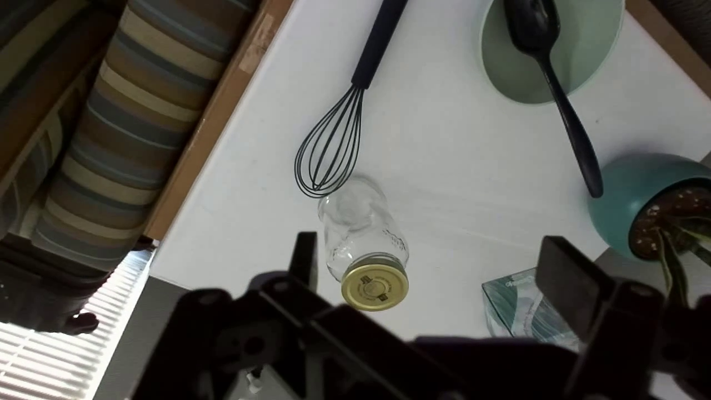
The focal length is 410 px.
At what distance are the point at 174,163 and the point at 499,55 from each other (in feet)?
1.411

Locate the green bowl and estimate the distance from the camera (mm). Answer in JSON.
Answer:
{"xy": [589, 44], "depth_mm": 443}

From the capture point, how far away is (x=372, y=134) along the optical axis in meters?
0.510

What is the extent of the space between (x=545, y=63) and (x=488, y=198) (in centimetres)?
20.6

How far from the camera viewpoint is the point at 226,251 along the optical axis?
1.848 feet

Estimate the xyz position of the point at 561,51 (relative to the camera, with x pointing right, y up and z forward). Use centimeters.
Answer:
(22.7, 16.6, 45.4)

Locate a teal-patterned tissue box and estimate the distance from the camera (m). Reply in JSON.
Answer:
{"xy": [511, 306], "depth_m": 0.611}

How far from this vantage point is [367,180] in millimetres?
541

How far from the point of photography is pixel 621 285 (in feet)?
0.394

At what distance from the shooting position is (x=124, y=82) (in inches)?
18.93

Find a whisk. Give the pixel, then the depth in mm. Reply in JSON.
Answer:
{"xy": [360, 85], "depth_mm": 452}

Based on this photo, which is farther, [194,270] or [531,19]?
[194,270]

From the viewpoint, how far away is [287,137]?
0.495 metres

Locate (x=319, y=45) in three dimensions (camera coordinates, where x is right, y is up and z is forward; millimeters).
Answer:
(-41, 171, 447)

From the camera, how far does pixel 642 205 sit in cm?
50.7

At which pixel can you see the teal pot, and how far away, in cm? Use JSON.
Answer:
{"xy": [622, 195], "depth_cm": 53.4}

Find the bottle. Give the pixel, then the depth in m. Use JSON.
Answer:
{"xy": [366, 236], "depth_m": 0.408}

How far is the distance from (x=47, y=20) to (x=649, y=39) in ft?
2.445

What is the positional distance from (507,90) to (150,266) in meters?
0.508

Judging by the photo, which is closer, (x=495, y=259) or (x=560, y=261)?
(x=560, y=261)

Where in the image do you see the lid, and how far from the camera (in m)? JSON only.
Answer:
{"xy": [375, 284], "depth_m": 0.389}

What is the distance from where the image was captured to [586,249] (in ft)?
2.160

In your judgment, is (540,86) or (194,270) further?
(194,270)
